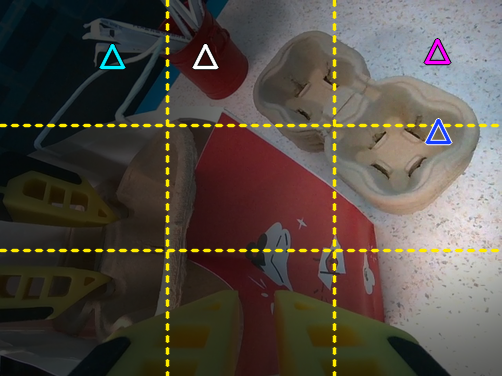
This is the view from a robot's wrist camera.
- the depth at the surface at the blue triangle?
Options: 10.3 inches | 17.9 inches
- 10.3 inches
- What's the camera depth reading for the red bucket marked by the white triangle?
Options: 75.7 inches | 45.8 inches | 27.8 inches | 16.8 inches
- 16.8 inches
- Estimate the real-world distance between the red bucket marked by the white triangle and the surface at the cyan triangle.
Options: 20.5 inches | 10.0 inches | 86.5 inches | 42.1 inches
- 10.0 inches
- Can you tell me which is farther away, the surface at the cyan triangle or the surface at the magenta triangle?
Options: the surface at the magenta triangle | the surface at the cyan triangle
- the surface at the cyan triangle
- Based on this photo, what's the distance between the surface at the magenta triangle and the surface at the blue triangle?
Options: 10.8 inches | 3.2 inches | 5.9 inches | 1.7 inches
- 5.9 inches
